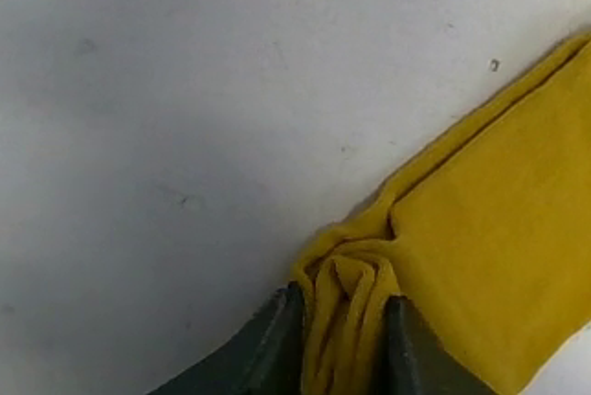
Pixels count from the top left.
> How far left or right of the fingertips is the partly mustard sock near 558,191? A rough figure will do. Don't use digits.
five centimetres to the right
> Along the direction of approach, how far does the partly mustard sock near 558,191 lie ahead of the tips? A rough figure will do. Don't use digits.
four centimetres
